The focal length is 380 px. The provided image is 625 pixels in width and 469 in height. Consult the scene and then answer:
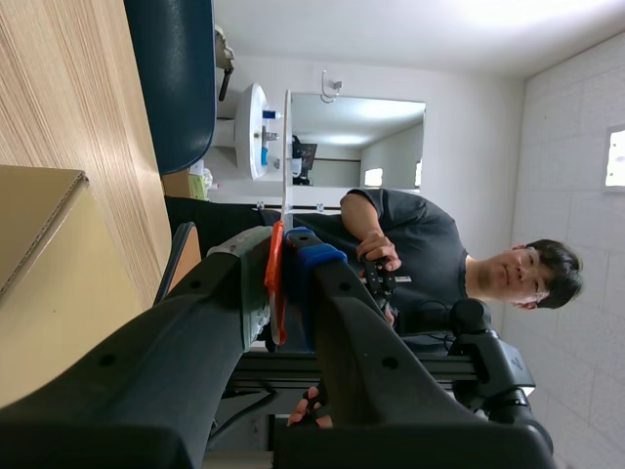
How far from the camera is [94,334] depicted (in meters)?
0.177

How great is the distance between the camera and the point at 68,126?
0.320 metres

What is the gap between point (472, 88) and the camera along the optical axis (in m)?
2.683

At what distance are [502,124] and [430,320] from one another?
2.207 meters

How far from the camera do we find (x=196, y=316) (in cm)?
7.9

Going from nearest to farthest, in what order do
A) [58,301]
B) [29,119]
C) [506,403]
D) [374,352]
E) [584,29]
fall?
[374,352] → [58,301] → [29,119] → [506,403] → [584,29]

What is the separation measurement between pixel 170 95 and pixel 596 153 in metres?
2.310

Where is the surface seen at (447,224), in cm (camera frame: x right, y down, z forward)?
(38.3, -2.4, 113.2)

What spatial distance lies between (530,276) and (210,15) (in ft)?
3.174

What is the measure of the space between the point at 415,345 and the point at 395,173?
7.035 ft

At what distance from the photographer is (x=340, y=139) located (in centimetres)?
307.9

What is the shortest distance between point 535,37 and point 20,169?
2.562 meters

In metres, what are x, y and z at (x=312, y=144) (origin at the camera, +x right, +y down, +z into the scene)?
(-0.049, -0.692, 3.008)

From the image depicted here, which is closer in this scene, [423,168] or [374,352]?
[374,352]

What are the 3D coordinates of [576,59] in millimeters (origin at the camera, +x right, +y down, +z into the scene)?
(1526, -1023, 2226)

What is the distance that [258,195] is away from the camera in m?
2.637

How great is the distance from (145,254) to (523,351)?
109.28 inches

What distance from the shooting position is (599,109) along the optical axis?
204.9 centimetres

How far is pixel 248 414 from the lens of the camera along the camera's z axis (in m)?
0.832

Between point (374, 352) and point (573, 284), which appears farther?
point (573, 284)

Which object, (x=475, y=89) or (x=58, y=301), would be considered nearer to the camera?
(x=58, y=301)

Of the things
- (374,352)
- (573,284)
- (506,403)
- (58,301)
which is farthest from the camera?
(573,284)

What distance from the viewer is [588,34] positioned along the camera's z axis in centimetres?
200.6
